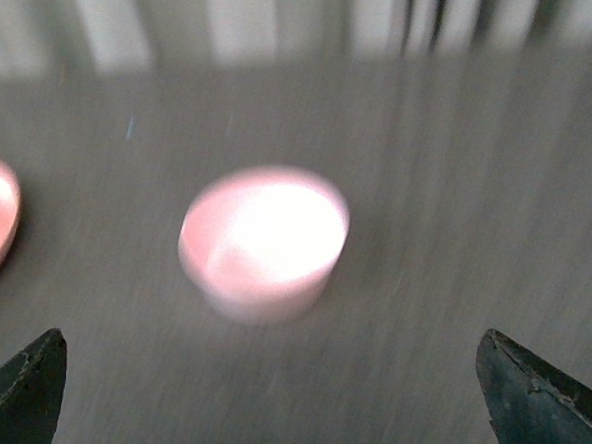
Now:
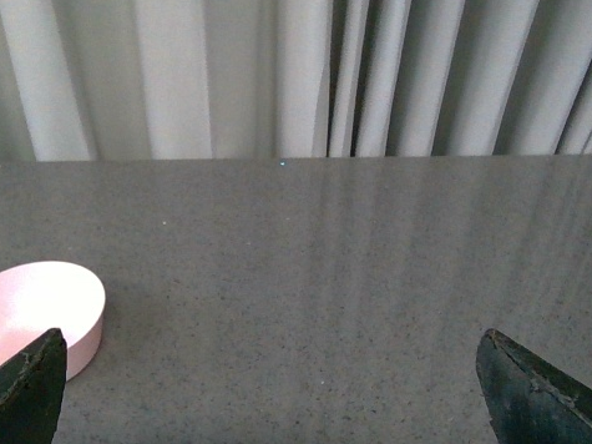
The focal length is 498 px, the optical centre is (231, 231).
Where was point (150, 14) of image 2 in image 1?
out of view
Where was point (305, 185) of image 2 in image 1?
[379, 85]
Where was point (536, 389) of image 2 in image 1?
on the gripper
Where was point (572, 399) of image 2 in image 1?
on the gripper
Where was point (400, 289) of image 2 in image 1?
[481, 197]
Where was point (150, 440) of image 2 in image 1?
[219, 343]
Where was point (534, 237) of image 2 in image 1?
out of view
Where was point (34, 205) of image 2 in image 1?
[98, 114]
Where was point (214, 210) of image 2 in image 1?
[281, 115]
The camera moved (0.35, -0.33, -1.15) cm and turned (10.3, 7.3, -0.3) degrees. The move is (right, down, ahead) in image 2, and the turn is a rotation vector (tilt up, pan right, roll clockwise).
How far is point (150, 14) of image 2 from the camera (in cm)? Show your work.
Match in image 1: out of view, so can't triangulate
Depth ≈ 60.9 cm
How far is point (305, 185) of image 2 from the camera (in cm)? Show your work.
Match in image 1: (379, 85)
Lens distortion: small
Corrected for the turn = (379, 85) rotated by (-10.3, -7.3, 0.3) degrees = (309, 182)
Disparity in x = 309 - 305 = 4 px, too small to triangulate
Depth ≈ 67.1 cm
